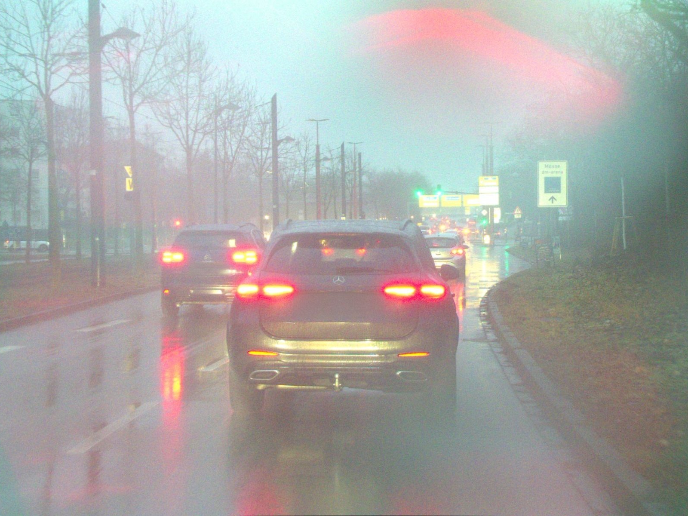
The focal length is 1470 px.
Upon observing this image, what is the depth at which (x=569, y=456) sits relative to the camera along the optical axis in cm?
995

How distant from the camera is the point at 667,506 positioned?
7599 mm

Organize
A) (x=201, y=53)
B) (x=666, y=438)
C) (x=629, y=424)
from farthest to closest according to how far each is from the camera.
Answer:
(x=201, y=53)
(x=629, y=424)
(x=666, y=438)

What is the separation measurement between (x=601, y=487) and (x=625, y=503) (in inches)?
21.7

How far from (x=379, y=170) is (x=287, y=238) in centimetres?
85

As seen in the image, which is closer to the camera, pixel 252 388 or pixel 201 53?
pixel 252 388

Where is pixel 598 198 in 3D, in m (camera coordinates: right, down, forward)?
(9.31, -2.14, 53.77)

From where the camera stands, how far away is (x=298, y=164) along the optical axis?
1093 centimetres

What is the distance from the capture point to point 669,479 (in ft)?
27.2

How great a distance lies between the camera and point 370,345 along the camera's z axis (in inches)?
432

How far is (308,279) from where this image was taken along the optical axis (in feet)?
36.2

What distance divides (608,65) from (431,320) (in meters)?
43.9

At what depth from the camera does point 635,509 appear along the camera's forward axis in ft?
25.6

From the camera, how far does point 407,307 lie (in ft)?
36.1

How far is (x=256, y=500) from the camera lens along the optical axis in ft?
35.8

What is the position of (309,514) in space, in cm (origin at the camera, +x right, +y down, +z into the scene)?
(-26, 188, 1088)

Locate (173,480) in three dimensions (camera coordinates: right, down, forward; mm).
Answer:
(-1264, 1639, 10927)

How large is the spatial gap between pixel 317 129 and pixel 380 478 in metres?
2.61

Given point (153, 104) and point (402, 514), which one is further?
point (153, 104)

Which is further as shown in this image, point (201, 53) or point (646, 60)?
point (646, 60)

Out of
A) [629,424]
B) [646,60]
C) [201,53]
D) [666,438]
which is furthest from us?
[646,60]

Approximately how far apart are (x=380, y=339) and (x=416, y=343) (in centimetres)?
27

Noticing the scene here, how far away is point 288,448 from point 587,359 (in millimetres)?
6168
